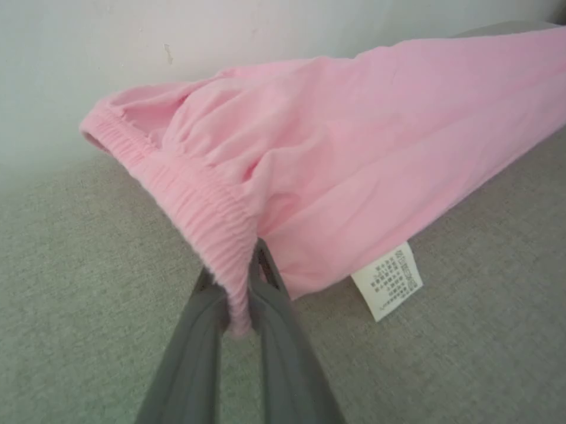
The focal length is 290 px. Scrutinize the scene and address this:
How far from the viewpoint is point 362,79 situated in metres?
0.216

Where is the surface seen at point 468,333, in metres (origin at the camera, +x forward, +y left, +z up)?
(0.124, -0.077, -0.051)

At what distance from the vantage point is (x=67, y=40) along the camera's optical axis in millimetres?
242

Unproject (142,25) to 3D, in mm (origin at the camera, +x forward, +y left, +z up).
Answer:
(271, 136, 184)

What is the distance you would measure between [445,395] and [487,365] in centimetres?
2.3

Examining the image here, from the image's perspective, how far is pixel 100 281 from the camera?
124 mm

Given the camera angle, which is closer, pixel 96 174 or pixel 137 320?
pixel 137 320

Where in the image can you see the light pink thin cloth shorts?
(345, 148)

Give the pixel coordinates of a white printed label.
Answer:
(388, 282)

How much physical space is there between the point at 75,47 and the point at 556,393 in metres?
0.398

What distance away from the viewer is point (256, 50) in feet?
1.193

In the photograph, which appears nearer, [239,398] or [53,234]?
[239,398]

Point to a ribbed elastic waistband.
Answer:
(192, 201)

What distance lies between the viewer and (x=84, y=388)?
0.313ft

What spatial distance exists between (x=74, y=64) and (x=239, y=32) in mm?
180

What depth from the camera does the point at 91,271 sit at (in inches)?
5.03

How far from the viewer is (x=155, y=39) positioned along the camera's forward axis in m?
0.286

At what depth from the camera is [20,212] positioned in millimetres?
151

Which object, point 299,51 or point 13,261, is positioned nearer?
point 13,261

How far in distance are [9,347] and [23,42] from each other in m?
0.263
